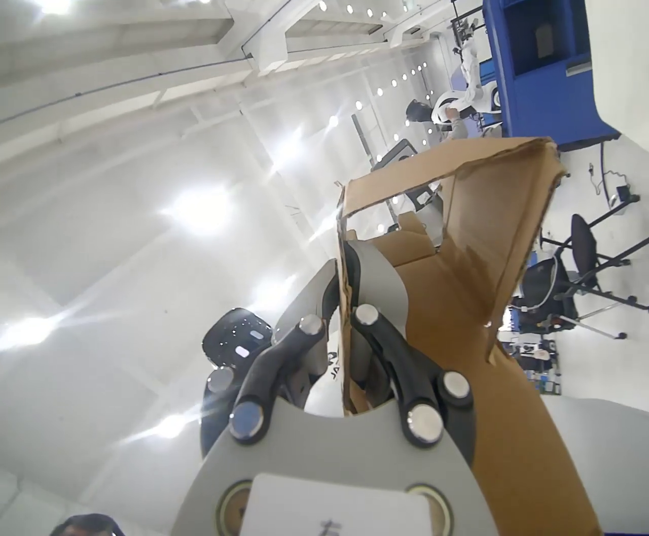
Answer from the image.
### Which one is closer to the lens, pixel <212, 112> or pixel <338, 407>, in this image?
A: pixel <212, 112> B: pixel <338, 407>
B

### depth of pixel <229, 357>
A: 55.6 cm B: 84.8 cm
A

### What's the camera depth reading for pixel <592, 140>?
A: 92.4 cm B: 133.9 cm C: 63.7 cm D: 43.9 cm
A

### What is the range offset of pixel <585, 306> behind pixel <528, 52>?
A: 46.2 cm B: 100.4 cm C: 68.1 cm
B

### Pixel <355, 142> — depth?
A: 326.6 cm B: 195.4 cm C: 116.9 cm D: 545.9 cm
D

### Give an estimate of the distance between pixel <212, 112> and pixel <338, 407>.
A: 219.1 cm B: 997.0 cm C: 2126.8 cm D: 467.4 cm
D

